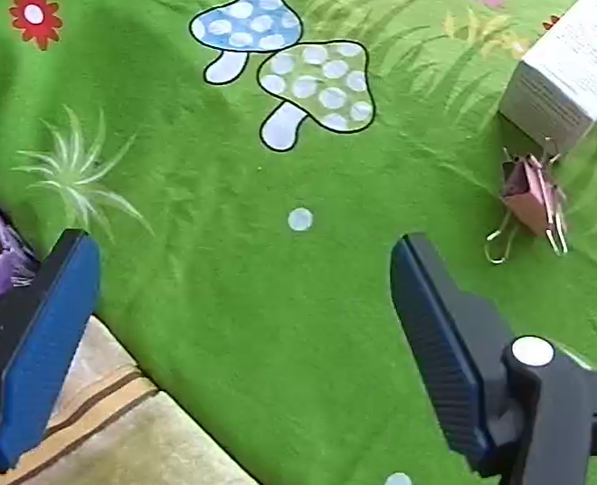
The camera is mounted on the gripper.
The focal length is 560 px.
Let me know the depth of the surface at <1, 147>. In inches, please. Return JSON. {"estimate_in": 9.2}
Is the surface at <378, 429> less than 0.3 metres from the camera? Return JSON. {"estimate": true}
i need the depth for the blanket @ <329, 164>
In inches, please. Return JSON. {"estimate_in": 9.1}
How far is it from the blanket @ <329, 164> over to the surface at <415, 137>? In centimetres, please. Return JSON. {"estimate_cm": 4.0}
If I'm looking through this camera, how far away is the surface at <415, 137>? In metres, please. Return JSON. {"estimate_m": 0.237}
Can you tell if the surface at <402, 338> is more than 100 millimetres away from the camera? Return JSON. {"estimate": true}
